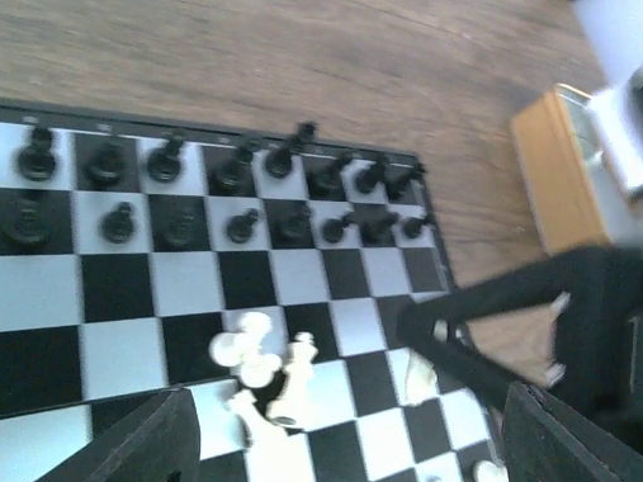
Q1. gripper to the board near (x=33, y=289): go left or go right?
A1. left

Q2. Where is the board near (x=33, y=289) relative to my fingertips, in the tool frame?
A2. 132 mm left, 35 mm down, 105 mm forward

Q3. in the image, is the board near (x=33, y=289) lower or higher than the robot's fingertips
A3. higher

